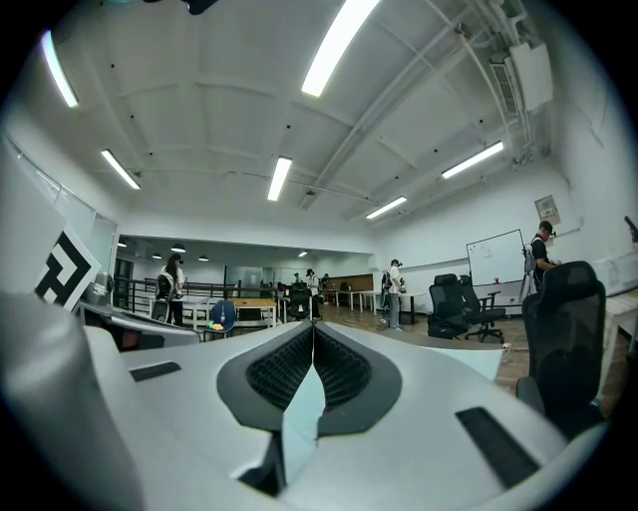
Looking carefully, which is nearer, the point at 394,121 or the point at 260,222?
the point at 394,121

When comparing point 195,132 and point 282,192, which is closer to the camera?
point 195,132

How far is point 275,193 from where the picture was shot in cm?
274.3

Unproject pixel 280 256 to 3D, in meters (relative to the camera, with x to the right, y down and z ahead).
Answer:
(-1.369, 0.247, 5.855)

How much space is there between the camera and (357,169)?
3.033m

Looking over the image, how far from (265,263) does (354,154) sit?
185.56 inches

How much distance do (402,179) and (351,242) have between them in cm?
261.8

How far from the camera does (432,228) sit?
3.570 m

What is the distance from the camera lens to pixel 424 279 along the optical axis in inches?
150.44

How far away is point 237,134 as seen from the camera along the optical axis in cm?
216.1

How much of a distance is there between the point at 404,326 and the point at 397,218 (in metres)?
3.367

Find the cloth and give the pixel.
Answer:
(302,413)

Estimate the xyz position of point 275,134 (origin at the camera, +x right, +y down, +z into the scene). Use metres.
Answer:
(-0.706, -2.075, 2.257)

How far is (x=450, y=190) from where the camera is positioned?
2736mm

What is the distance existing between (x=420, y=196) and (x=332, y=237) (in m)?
2.858

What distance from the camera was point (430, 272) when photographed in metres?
3.671

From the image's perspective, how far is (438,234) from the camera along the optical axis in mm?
3408

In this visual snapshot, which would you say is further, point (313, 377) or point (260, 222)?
point (260, 222)
